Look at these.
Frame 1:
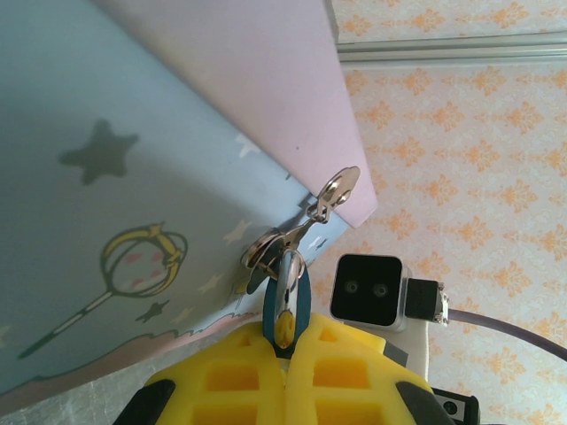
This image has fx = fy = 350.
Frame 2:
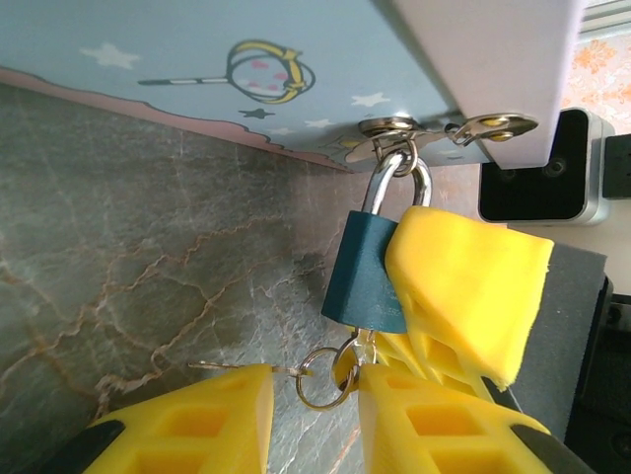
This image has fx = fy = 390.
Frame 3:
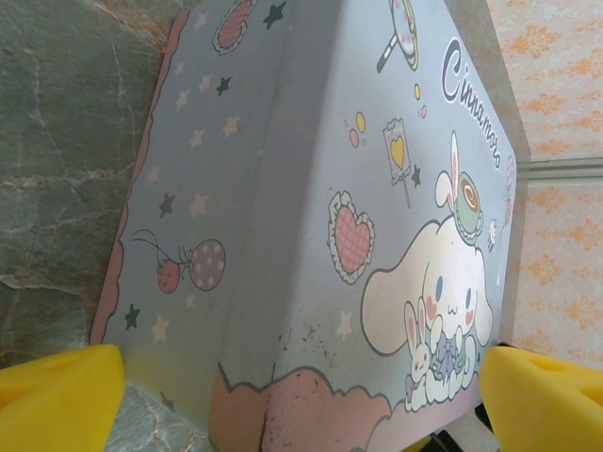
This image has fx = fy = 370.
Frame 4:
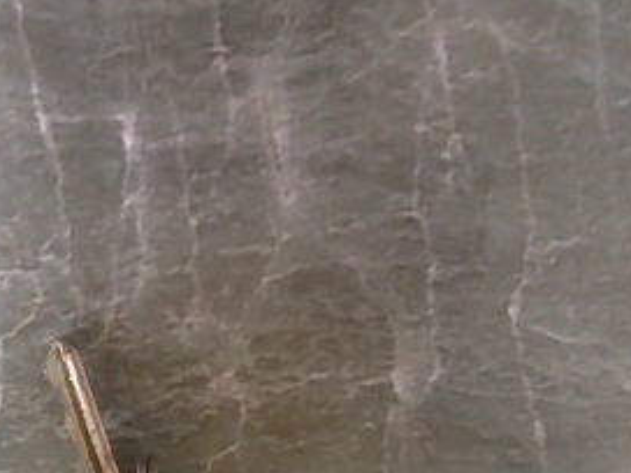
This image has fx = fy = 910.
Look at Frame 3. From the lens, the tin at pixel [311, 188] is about 6.8 centimeters away.
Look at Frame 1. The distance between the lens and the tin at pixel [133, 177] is 5.8 centimeters.
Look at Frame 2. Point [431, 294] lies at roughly 8.0 centimeters from the camera.
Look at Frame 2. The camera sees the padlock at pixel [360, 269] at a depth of 8.2 centimeters.
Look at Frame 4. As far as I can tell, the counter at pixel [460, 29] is 8.0 centimeters from the camera.
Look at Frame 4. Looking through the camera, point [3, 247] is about 8.2 centimeters away.
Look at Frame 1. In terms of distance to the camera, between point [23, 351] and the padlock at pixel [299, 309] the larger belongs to the padlock at pixel [299, 309].
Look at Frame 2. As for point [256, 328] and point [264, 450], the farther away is point [256, 328].
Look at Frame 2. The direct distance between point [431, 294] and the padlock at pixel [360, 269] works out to 1.5 centimeters.
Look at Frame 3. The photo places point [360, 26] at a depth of 7.5 centimeters.
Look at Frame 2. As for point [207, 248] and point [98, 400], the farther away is point [207, 248].
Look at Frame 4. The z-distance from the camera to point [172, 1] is 7.7 centimeters.
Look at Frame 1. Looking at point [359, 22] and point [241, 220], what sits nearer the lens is point [241, 220].
